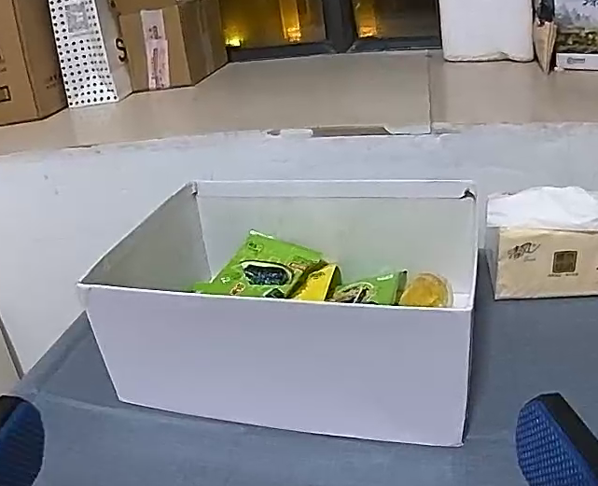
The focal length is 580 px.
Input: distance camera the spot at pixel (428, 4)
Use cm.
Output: I'd estimate 108.6 centimetres.
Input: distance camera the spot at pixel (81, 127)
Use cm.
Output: I'd estimate 85.3 centimetres.
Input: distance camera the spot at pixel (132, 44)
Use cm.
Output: I'd estimate 98.9 centimetres.
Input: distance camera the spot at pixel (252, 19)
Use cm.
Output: I'd estimate 117.3 centimetres.
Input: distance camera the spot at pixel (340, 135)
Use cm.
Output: I'd estimate 66.0 centimetres.
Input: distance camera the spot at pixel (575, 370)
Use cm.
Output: I'd estimate 42.9 centimetres.
